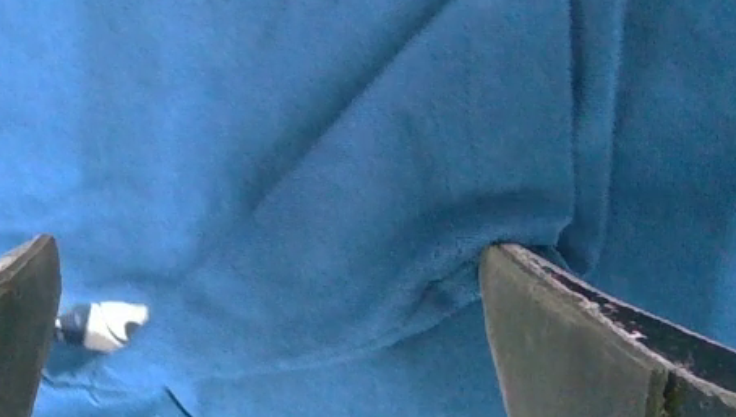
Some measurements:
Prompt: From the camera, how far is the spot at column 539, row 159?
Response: Around 14.4 cm.

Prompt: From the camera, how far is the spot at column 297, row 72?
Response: Around 16.0 cm.

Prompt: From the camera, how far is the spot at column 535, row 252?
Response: Around 15.1 cm.

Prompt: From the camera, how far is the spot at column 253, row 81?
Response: Around 16.4 cm.

